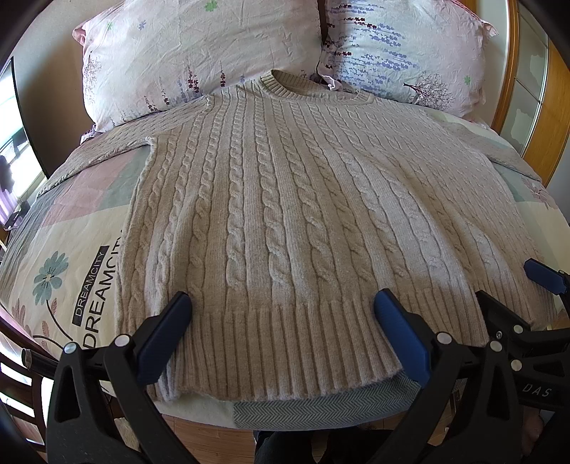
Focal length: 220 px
What depth would a depth sensor at the camera report for point (348, 111) in millimetres? No need to be exact. Leave out the unit. Answer: 276
Tell me by how much point (358, 93) is farther from the camera than point (376, 246). Use millimetres. No need to be exact. Leave out the unit. Answer: 208
So is point (165, 91) further from the camera than 500 mm, would you say? Return a boolean. Answer: False
Taking depth into account, what's the distance between point (284, 285) and point (132, 97) in millimetres? No need to be exact. Leave out the unit. Answer: 414
Tell me the distance between point (165, 91) and point (358, 93). Use millimetres. No need to be exact. Leave out the unit. Answer: 350
distance from camera to point (190, 199) in millimetres? No need to be exact. Leave out the unit. Answer: 145
